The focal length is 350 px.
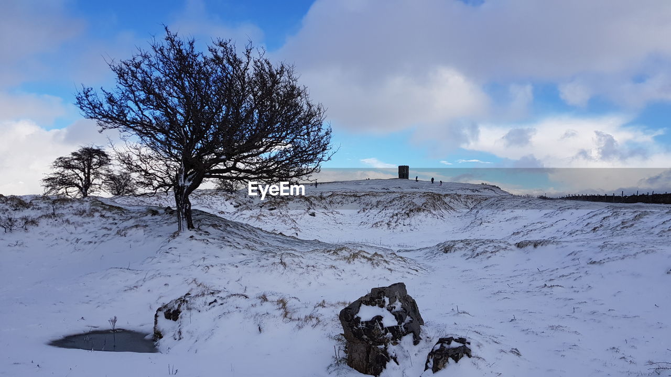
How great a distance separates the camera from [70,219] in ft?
57.3

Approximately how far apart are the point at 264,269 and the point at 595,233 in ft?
48.4

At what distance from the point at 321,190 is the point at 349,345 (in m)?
45.5

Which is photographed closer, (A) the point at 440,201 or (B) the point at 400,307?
(B) the point at 400,307

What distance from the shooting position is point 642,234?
13648 mm

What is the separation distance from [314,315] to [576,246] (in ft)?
36.3

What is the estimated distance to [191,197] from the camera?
39.7 m

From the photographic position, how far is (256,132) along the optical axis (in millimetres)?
13750

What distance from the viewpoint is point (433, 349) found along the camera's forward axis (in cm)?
548

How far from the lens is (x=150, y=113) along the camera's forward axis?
14.0 metres

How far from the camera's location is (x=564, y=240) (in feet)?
55.1

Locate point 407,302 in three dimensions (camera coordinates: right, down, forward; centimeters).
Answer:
(126, 202, 624)

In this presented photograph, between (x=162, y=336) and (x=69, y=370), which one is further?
(x=162, y=336)

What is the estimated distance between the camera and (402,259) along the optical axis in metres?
15.5

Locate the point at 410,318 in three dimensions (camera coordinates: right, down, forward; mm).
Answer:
(1300, 2251, 6125)

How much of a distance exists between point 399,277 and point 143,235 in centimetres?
1110

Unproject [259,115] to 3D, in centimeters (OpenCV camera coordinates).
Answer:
(-293, -281, 1372)

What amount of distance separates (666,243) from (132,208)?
76.8 ft

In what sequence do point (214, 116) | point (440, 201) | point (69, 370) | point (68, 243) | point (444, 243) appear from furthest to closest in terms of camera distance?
1. point (440, 201)
2. point (444, 243)
3. point (68, 243)
4. point (214, 116)
5. point (69, 370)

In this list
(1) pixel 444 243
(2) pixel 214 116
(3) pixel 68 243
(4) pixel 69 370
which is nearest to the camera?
(4) pixel 69 370

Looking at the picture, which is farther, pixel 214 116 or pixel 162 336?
pixel 214 116

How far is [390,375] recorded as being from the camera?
5430mm

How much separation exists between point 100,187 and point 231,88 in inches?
1041
